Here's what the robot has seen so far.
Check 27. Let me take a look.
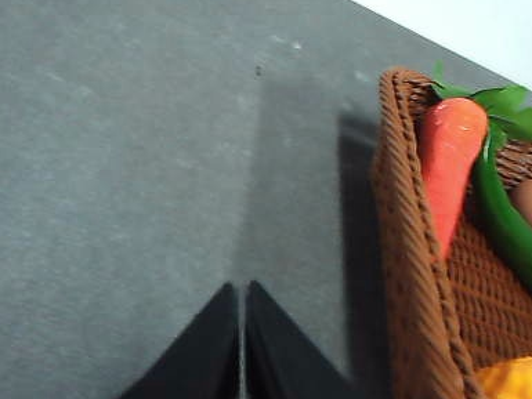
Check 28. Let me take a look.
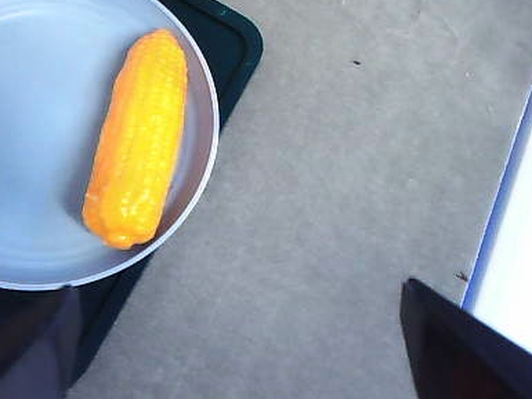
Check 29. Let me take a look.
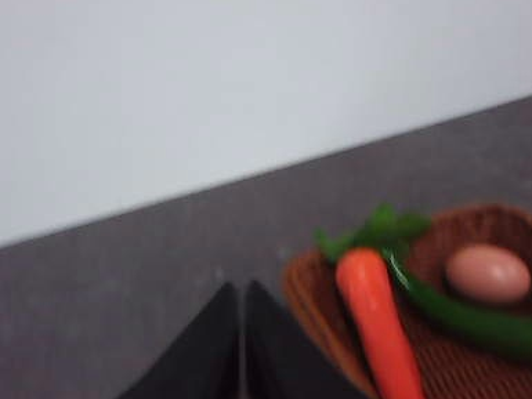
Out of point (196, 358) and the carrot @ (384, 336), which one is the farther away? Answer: the carrot @ (384, 336)
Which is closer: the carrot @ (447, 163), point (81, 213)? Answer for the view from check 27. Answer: Point (81, 213), I think.
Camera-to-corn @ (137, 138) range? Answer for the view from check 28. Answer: Close to 35.5 cm.
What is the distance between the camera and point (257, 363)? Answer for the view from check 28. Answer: 38.6 cm from the camera.
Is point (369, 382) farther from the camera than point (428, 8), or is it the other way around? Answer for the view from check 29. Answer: The more distant is point (428, 8).
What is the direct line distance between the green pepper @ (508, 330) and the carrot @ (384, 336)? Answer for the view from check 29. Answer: They're about 7.9 cm apart.
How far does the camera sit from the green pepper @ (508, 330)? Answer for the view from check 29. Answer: I'd estimate 41.8 cm.
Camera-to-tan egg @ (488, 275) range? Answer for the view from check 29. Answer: About 46.0 cm.
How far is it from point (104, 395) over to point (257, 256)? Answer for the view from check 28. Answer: My estimate is 12.0 cm.
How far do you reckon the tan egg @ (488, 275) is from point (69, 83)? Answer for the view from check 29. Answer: Roughly 48.1 cm in a straight line.
